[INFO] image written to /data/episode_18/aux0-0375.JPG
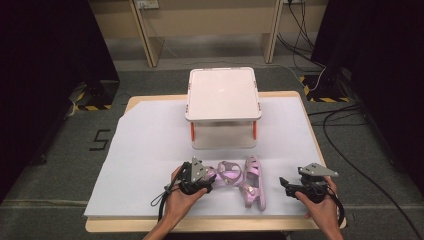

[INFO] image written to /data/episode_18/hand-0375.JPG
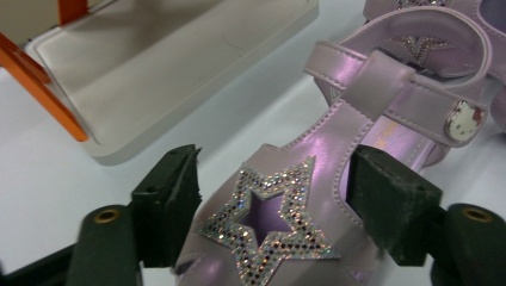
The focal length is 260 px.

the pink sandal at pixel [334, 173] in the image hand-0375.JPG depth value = 85 mm
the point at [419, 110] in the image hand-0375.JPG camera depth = 85 mm
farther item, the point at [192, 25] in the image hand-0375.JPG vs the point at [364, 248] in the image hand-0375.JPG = The point at [192, 25] in the image hand-0375.JPG
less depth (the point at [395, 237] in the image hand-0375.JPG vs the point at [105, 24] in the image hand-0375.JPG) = The point at [395, 237] in the image hand-0375.JPG
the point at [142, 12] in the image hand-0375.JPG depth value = 305 mm
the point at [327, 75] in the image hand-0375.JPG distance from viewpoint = 95 mm
